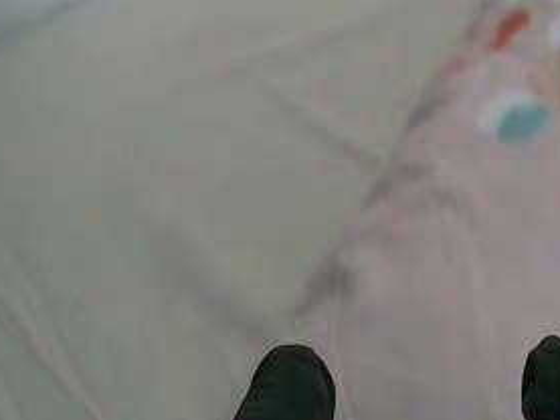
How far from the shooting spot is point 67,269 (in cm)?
59.9

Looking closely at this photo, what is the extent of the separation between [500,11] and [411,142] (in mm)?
107

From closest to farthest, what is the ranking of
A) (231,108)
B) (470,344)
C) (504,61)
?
(470,344)
(504,61)
(231,108)

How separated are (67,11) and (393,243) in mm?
634

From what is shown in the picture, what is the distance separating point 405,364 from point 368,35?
0.434 metres

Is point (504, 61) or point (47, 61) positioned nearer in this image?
point (504, 61)

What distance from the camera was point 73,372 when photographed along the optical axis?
0.532 m

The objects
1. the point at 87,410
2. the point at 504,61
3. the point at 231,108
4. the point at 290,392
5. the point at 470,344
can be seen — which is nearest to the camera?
the point at 290,392

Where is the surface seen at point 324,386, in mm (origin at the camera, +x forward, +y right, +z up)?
(96, 5, -21)

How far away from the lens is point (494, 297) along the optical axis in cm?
29.4

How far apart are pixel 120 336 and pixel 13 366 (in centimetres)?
7.4

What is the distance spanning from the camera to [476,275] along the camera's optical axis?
0.305 meters

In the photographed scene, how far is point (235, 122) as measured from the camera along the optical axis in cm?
65.7

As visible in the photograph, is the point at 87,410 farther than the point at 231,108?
No

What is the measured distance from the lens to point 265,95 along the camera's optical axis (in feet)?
2.195

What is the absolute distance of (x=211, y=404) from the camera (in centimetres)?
48.5

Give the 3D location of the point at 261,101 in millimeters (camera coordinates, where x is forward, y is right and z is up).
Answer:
(663, -13, 85)

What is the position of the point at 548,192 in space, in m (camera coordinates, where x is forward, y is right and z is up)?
(0.314, 0.106, 0.007)

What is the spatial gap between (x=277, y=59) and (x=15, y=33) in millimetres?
327

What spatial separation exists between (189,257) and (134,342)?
0.071 metres

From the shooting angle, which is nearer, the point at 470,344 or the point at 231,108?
the point at 470,344

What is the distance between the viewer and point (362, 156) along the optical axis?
0.583m

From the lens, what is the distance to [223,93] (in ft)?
2.268
